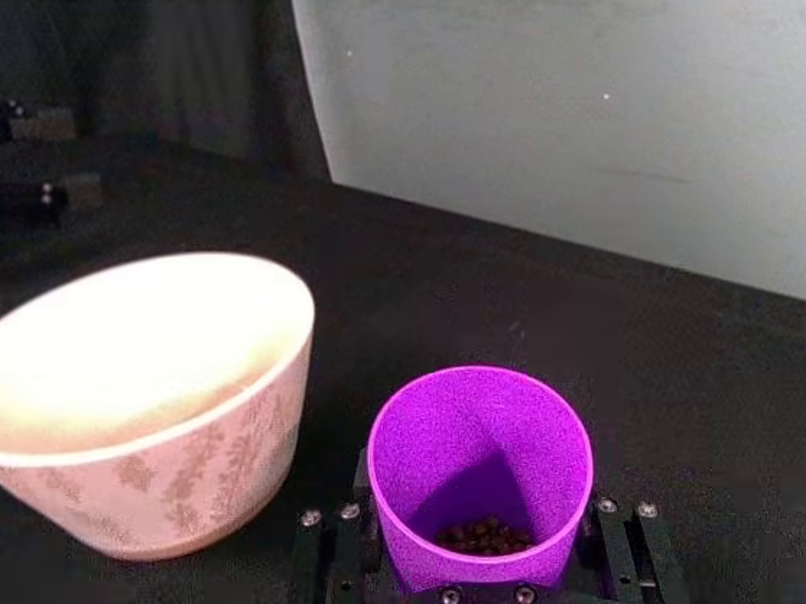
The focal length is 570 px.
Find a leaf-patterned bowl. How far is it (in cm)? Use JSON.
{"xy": [150, 496], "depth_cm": 18.6}
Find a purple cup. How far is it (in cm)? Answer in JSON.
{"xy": [471, 444], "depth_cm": 16.7}
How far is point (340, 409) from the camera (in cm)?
30.1
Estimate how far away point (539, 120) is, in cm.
73.9
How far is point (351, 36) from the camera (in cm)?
85.8
